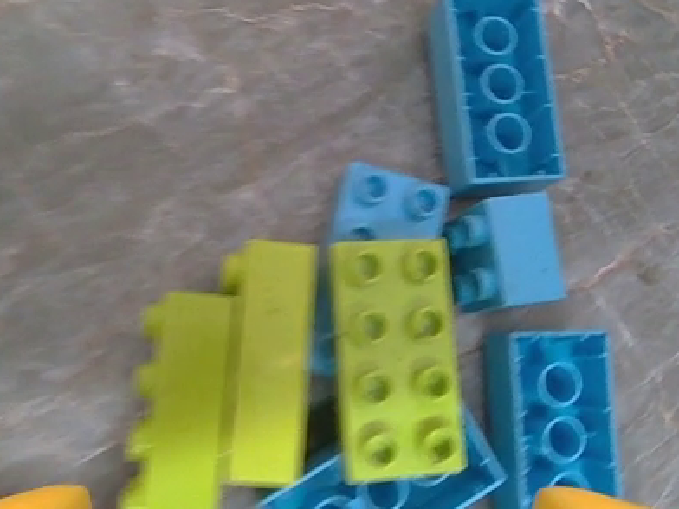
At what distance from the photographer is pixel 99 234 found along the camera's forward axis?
0.20 metres

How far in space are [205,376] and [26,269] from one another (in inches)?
2.74

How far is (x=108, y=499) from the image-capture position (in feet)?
0.64

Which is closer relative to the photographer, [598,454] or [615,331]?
[598,454]

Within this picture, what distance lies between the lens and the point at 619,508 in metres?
0.08

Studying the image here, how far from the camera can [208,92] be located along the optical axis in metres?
0.22

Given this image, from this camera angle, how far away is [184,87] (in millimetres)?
218

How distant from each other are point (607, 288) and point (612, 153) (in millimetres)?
48

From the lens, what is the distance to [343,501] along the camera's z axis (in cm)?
18.6

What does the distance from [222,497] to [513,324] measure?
0.356ft

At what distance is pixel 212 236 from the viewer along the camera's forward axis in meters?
0.21

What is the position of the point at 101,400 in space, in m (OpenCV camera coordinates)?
(-0.071, 0.043, 0.198)

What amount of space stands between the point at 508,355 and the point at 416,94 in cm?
9.3

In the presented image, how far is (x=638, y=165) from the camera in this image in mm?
248

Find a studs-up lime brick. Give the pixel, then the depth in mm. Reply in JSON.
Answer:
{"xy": [397, 357], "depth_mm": 182}

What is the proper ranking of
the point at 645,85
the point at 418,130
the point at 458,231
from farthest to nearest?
1. the point at 645,85
2. the point at 418,130
3. the point at 458,231

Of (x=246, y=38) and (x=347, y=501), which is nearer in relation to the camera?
(x=347, y=501)

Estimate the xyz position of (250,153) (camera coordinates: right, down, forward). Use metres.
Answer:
(-0.029, -0.033, 0.219)
